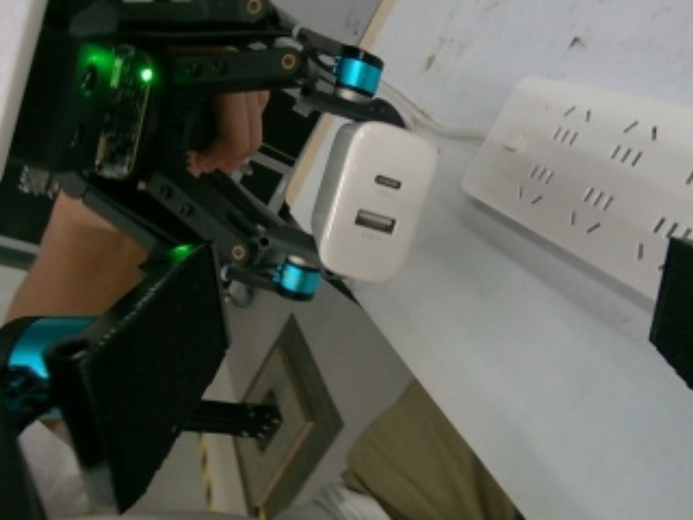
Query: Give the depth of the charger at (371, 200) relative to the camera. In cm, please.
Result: About 14 centimetres.
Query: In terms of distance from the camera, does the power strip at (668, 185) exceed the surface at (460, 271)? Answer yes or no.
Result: No.
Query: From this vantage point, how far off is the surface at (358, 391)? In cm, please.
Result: About 146 centimetres.
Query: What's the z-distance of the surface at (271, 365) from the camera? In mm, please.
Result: About 1984 millimetres.
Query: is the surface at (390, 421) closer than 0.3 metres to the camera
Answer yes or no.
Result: No.
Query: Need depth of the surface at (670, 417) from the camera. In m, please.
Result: About 0.20 metres.
